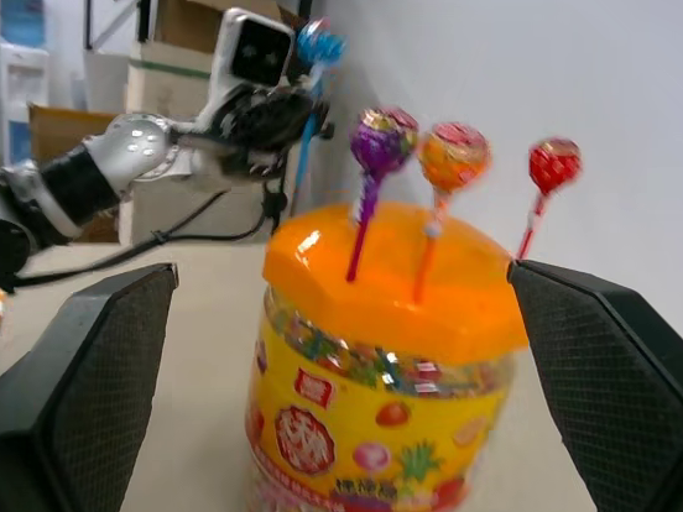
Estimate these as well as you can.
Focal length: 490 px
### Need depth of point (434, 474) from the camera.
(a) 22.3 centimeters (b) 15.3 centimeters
a

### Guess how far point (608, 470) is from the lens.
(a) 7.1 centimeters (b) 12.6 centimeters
a

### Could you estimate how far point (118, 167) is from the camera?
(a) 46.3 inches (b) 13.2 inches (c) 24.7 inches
b

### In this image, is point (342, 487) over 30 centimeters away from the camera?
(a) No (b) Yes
a

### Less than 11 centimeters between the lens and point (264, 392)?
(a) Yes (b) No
b

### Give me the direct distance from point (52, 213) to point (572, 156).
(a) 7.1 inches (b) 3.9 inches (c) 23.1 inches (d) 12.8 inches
d

